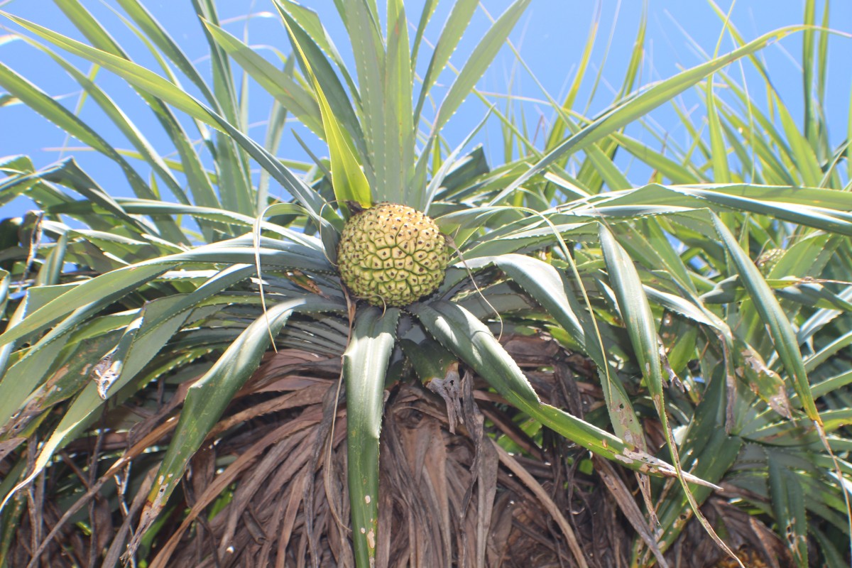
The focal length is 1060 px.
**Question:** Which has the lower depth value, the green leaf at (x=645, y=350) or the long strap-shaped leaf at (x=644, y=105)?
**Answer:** green leaf

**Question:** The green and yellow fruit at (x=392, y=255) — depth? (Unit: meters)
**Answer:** 1.6

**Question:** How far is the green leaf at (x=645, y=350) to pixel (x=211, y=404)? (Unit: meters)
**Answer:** 0.6

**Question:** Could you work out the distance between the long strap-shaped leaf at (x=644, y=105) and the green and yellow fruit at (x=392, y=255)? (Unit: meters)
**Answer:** 0.5

